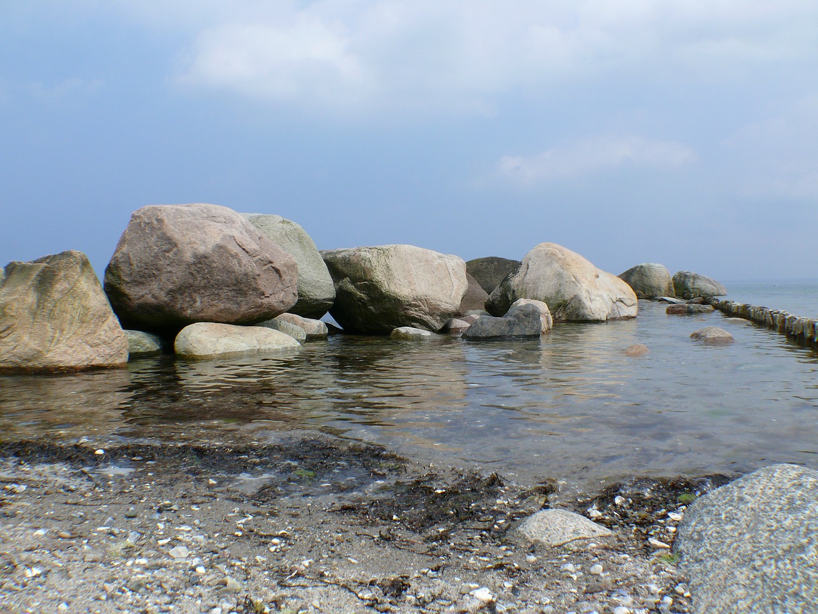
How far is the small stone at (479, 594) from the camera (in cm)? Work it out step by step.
Edges: (473, 590), (492, 600)
True size ≈ 9.5 cm
Apparent size = √((492 − 473)² + (600 − 590)²) = 21 px
Focal length ≈ 580 px
Distance from the camera = focal length × true size / apparent size = 580 × 9.5 / 21 = 262.4 cm
